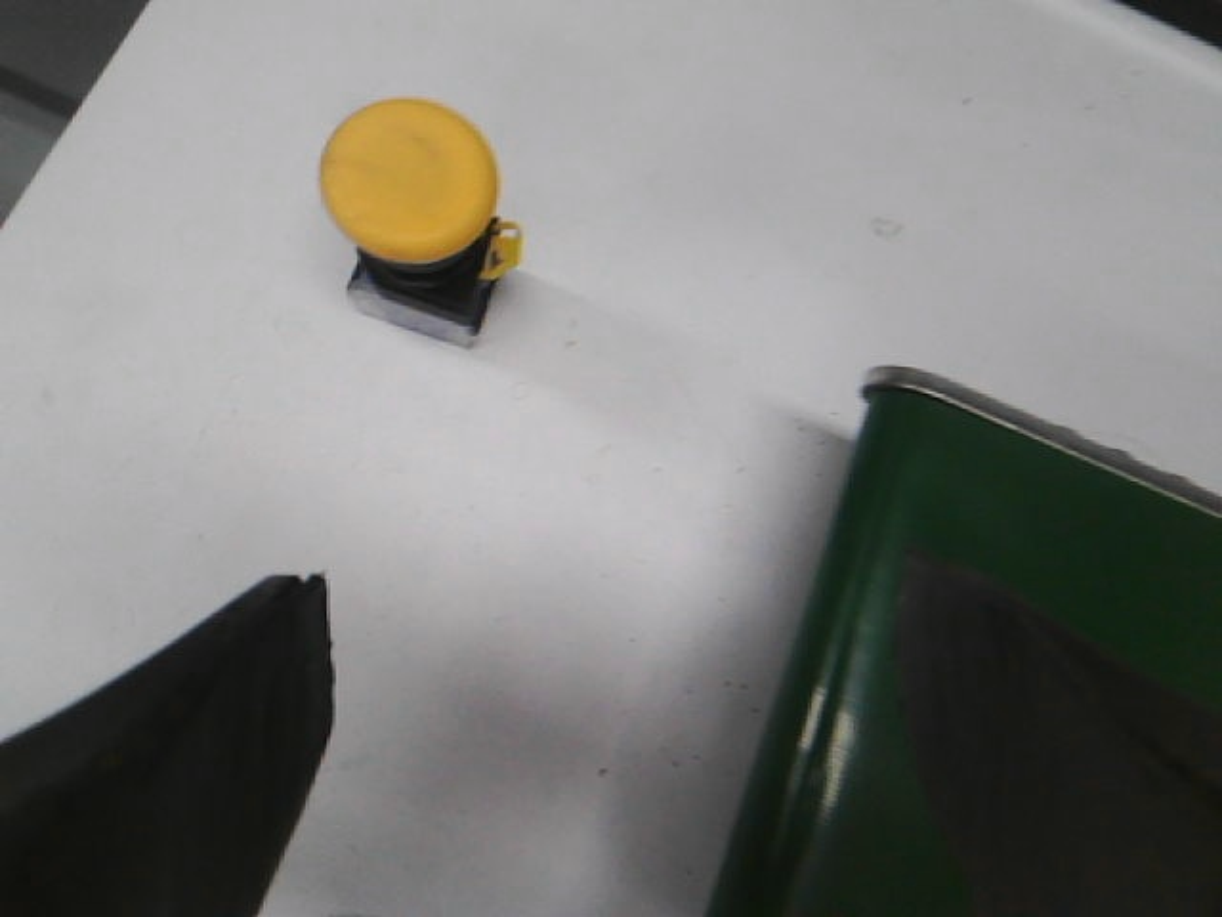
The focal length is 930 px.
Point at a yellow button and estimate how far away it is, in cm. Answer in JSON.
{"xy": [409, 167], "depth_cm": 20.2}
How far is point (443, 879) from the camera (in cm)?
23.9
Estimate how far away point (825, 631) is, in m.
0.199
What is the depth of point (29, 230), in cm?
26.3
